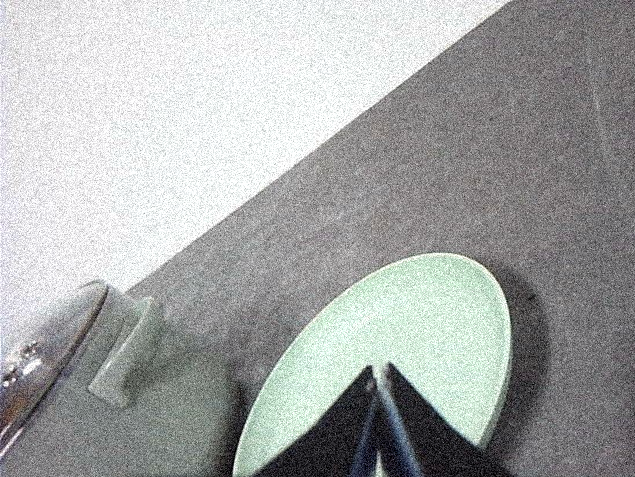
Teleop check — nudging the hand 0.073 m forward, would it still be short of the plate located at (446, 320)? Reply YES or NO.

YES

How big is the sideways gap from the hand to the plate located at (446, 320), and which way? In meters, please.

right 0.042 m

